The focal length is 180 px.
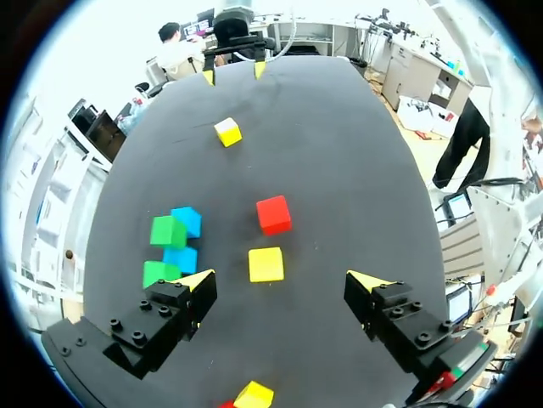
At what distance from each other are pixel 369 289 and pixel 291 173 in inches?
7.38

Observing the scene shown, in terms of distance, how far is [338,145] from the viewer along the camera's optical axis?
0.254 meters

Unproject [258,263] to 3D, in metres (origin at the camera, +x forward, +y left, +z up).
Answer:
(0.165, 0.021, -0.053)

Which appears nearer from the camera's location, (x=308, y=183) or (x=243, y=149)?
(x=308, y=183)

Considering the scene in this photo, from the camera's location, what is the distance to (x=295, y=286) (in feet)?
0.588

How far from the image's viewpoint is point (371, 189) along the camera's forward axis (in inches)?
8.61

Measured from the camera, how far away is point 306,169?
0.240 meters

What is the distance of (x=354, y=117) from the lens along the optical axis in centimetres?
28.2

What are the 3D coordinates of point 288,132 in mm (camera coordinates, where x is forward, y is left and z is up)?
(275, -15, 124)

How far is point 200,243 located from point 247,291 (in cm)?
8.5

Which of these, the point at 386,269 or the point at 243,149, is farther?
the point at 243,149

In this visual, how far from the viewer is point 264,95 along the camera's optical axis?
0.332 m

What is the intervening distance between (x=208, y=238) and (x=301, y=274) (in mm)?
122

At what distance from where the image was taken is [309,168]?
24.0 centimetres

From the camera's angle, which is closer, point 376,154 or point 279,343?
point 279,343

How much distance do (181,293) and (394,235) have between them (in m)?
0.226

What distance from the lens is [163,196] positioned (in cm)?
24.5

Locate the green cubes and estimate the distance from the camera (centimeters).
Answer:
(168, 232), 15.3 centimeters
